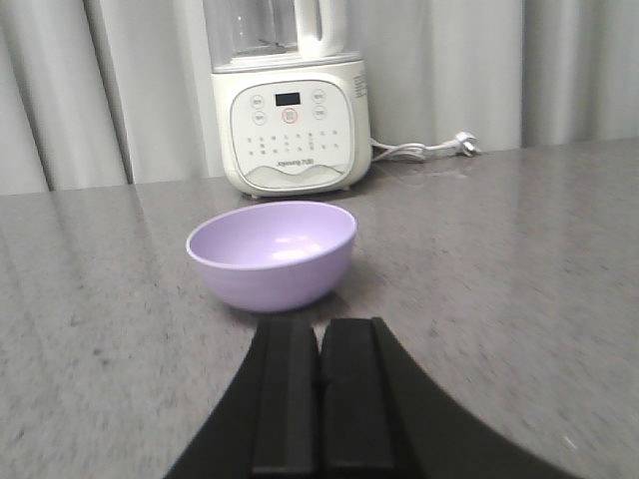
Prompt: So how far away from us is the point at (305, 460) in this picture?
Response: About 2.7 in from the camera.

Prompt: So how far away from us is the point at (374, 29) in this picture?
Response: About 29.4 in from the camera.

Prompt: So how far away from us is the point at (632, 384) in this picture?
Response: About 10.9 in from the camera.

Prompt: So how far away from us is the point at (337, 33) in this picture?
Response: About 23.7 in from the camera.

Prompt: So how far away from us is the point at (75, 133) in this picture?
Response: About 31.4 in from the camera.

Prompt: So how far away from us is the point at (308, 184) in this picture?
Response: About 24.4 in from the camera.

